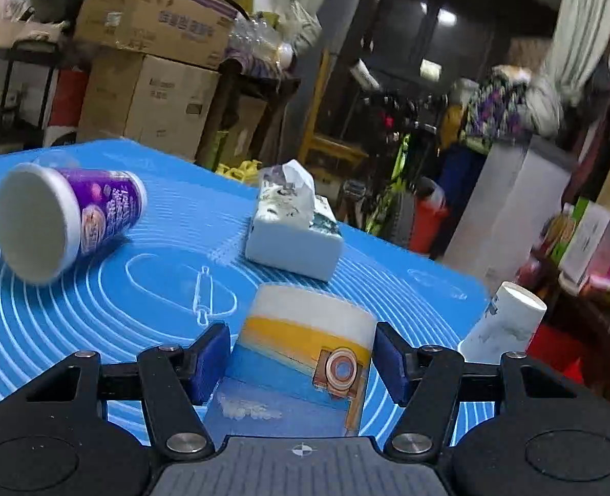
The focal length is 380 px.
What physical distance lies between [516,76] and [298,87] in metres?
1.21

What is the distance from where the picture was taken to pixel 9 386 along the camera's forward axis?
14.2cm

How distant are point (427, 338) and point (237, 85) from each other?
4.241 feet

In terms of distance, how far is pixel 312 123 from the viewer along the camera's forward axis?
1.98 m

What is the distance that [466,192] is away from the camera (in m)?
1.96

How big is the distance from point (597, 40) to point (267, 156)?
199.2 centimetres

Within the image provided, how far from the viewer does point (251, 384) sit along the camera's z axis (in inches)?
4.46

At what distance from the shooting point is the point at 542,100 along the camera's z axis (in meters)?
1.52

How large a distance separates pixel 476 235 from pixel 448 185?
710 mm

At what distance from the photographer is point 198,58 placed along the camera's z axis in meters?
1.10

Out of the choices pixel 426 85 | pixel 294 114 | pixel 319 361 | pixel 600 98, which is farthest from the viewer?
pixel 426 85

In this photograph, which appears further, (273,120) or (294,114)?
(294,114)

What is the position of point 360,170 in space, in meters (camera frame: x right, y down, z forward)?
(0.270, -0.371, 1.818)

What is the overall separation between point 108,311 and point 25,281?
66 mm

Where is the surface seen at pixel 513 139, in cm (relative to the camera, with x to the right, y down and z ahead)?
(89.0, -46.2, 141.9)

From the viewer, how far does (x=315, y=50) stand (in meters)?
1.99

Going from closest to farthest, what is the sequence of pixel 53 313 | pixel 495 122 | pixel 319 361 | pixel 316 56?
pixel 319 361
pixel 53 313
pixel 495 122
pixel 316 56

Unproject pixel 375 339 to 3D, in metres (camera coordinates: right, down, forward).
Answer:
(0.024, 0.032, 0.129)

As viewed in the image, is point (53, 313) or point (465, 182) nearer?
point (53, 313)

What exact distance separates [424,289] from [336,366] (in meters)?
0.37

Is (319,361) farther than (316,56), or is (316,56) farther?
(316,56)

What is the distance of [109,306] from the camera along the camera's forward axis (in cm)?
23.4

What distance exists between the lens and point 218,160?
158.2 cm
